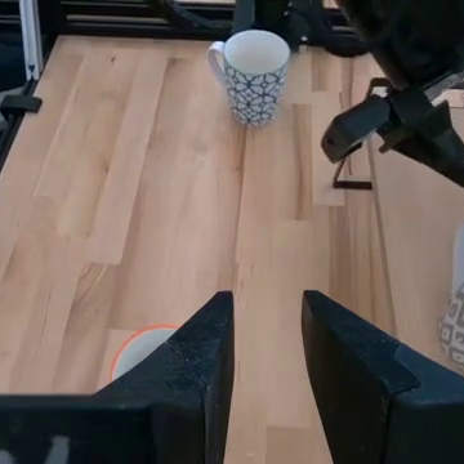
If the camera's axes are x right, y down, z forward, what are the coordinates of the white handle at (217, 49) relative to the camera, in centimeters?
(-1.8, -24.2, 54.5)

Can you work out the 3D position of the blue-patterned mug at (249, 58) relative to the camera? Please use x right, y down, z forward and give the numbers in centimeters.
(2.5, -23.5, 55.6)

